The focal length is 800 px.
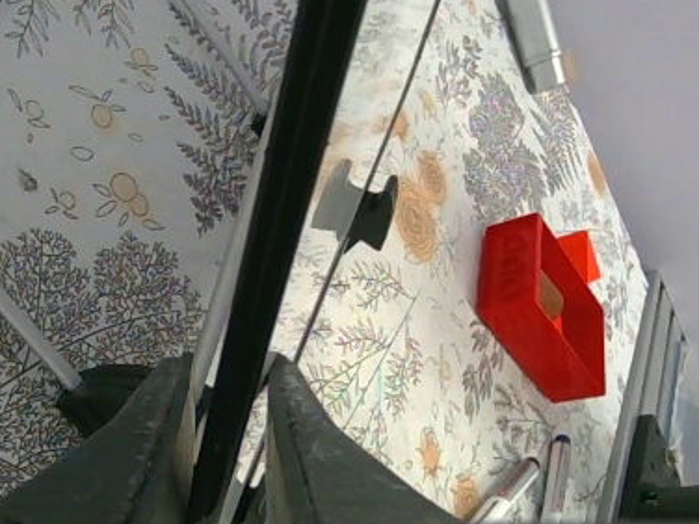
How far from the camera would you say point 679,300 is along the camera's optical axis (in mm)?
827

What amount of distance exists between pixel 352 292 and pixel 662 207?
0.530 metres

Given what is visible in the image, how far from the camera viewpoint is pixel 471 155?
0.504 m

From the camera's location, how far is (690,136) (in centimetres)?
75.2

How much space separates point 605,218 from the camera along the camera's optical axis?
0.714 m

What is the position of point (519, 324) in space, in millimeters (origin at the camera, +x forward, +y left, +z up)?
(451, -90, -34)

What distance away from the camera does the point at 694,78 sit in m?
0.728

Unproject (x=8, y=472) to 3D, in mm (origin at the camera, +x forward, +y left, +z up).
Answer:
(189, 85, -53)

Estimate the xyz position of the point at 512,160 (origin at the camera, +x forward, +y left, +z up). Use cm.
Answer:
(56.0, -10.7, 6.8)

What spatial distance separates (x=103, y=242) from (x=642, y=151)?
639 mm

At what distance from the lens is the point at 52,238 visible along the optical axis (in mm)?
220

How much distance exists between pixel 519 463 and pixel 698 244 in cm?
44.3

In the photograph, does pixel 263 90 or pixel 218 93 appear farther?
pixel 263 90

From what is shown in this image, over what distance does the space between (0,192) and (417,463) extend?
0.221 m

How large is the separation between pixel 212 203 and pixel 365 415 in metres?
0.111

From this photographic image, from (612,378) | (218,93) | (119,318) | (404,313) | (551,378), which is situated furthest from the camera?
(612,378)

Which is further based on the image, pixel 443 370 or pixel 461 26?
pixel 461 26

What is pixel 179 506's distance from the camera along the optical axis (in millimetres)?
107

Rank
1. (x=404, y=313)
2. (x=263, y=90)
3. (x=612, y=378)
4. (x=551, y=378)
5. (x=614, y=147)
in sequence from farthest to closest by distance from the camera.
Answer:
(x=614, y=147) > (x=612, y=378) > (x=551, y=378) > (x=404, y=313) > (x=263, y=90)

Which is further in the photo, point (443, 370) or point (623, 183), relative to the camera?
point (623, 183)

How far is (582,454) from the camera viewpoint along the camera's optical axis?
524 mm

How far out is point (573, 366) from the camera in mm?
469

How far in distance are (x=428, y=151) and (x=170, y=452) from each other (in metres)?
0.372
